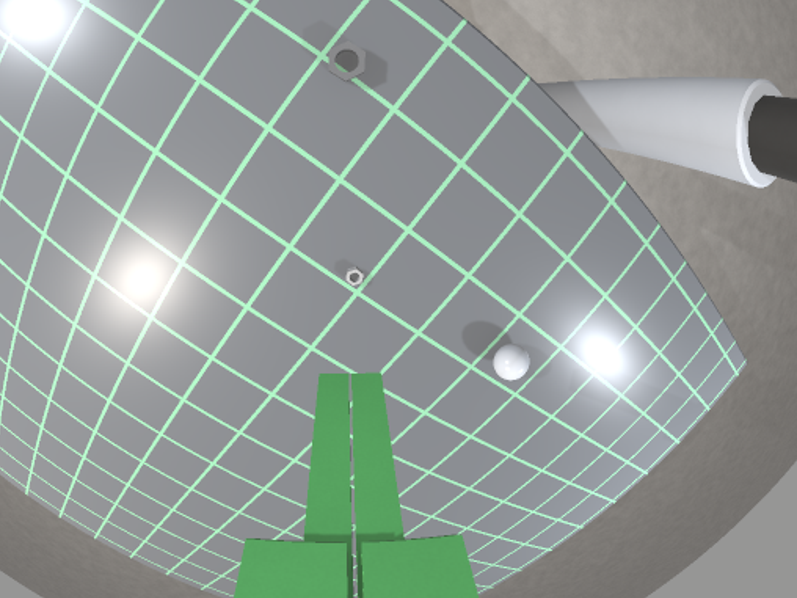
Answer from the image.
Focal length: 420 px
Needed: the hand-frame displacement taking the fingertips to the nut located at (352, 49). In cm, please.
Right by 0.2 cm, up by 13.3 cm and forward by 10.4 cm.
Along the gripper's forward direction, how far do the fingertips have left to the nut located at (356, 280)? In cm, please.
11.9 cm.
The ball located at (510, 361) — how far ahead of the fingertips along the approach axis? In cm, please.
10.3 cm.
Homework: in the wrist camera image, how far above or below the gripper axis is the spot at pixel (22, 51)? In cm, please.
Up by 16.1 cm.
